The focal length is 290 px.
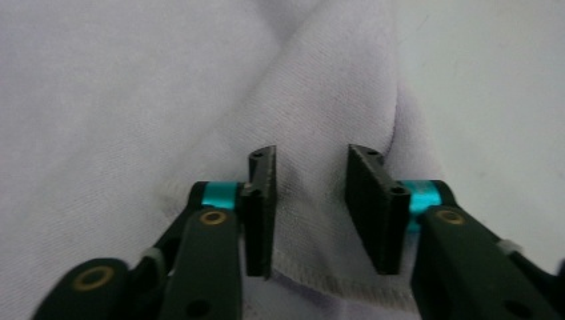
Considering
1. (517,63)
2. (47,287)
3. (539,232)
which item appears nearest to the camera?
(47,287)

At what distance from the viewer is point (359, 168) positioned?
0.090 meters

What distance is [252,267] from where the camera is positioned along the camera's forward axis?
3.12 inches

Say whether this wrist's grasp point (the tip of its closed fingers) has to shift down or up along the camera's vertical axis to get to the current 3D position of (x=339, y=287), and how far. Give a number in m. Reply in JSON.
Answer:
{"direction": "down", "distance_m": 0.030}

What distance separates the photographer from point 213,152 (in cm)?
10.2

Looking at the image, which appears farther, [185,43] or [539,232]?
[185,43]

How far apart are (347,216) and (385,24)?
0.078 m

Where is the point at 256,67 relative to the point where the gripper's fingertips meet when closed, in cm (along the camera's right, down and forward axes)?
(-2.0, -5.0, 1.8)

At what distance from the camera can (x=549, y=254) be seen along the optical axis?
10.7 centimetres

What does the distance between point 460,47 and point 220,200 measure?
133mm

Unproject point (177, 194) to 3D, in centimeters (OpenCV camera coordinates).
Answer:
(-3.5, 1.1, 9.7)

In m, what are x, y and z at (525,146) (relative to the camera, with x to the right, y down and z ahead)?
(0.102, -0.006, 0.120)

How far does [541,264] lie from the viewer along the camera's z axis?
10.6cm

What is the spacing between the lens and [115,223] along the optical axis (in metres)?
0.095

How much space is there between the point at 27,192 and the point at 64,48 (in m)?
0.071

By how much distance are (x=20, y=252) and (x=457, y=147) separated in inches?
6.40

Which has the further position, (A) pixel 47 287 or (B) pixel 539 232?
(B) pixel 539 232

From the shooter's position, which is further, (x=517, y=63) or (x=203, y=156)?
(x=517, y=63)

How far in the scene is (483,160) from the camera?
0.388 ft

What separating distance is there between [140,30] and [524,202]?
18.6cm

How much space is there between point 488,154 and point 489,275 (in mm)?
85

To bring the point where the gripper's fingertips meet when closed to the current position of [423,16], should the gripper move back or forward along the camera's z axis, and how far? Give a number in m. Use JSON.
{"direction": "forward", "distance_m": 0.029}

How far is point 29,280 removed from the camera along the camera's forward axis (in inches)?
3.49

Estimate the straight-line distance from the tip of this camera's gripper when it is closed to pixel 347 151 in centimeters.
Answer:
2.0

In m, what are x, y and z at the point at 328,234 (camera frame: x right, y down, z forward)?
(0.015, 0.024, 0.094)

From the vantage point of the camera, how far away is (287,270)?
9.1 centimetres

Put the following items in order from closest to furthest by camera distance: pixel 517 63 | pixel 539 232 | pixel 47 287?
pixel 47 287 → pixel 539 232 → pixel 517 63
